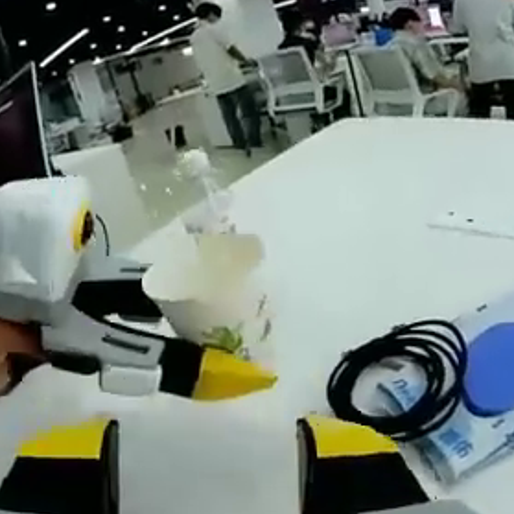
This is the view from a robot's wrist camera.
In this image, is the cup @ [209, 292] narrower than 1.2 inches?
No.
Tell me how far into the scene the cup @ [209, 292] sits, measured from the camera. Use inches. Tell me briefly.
Around 7.8 inches.
